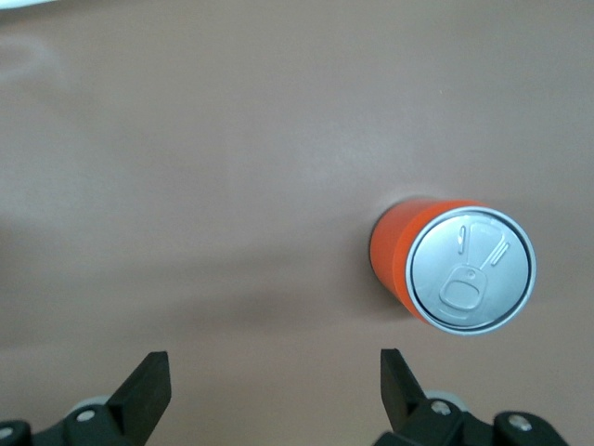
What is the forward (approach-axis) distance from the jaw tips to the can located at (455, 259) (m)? approx. 0.29 m
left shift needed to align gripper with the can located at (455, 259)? no
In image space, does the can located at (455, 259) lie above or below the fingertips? above
